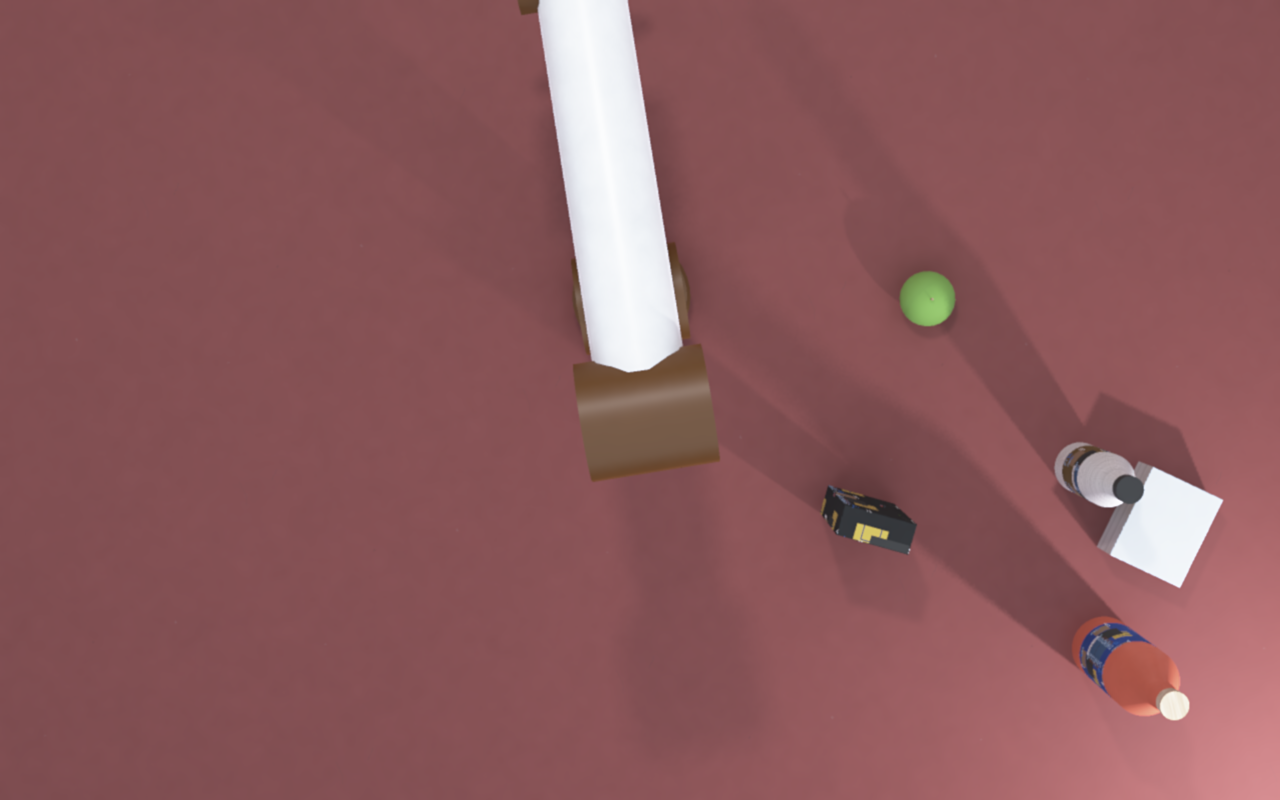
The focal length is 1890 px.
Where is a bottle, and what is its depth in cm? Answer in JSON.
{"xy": [1129, 668], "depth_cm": 205.5}
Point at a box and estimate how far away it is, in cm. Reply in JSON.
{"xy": [1161, 525], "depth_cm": 218.7}
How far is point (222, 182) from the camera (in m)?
2.22
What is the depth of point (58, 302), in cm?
223.2
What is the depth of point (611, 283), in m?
1.63
